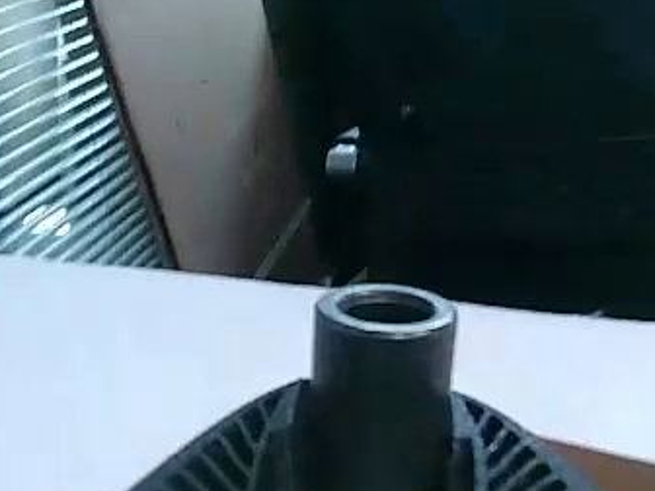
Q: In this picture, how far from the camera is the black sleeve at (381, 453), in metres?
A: 0.118 m
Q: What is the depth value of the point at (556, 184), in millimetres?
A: 672 mm
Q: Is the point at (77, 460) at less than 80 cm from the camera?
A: Yes
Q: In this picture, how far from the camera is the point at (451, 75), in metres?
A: 0.661 m
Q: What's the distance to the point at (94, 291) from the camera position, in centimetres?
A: 48.6 cm
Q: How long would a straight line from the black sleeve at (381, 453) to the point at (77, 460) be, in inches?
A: 10.7 in
